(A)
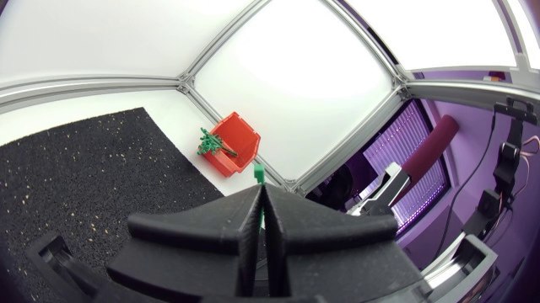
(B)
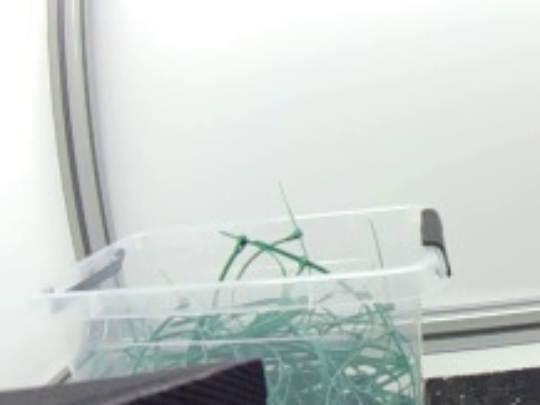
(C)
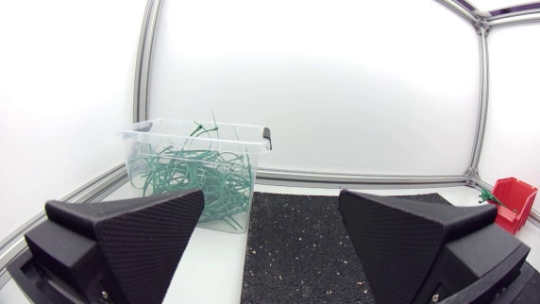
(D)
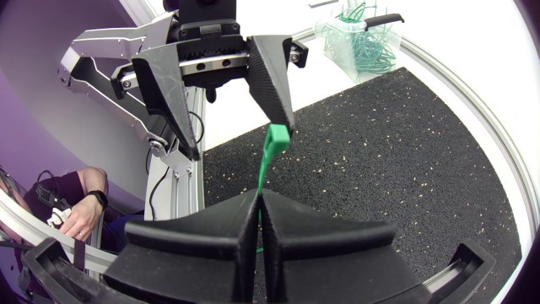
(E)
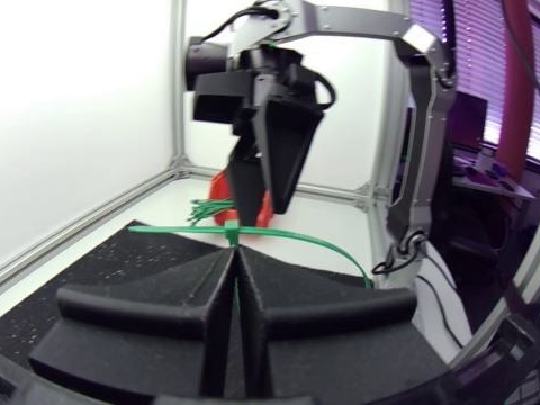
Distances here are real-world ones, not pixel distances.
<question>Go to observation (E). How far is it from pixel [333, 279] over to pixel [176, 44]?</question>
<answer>Looks like 34.2 inches.</answer>
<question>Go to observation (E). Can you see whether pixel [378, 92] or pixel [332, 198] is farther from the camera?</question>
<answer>It would be pixel [332, 198].</answer>
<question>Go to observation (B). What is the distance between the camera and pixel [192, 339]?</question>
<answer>Close to 13.2 inches.</answer>
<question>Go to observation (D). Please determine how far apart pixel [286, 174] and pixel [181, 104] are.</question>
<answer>roughly 11.4 inches</answer>
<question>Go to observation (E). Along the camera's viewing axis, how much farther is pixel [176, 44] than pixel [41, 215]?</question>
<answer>12.0 inches.</answer>
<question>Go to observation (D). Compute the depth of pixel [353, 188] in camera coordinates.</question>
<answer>It's 11.2 inches away.</answer>
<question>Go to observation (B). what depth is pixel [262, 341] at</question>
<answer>It's 12.7 inches away.</answer>
